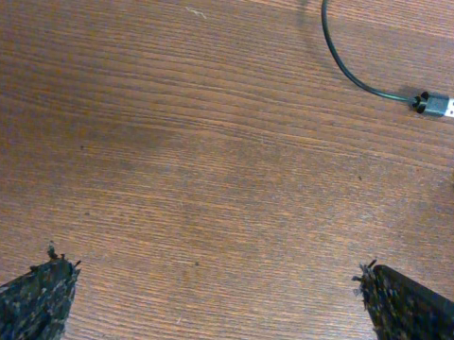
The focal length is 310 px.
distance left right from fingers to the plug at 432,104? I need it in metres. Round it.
Should be 0.14 m to the right.

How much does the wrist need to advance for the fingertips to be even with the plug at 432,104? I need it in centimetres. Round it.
It's 14 cm.

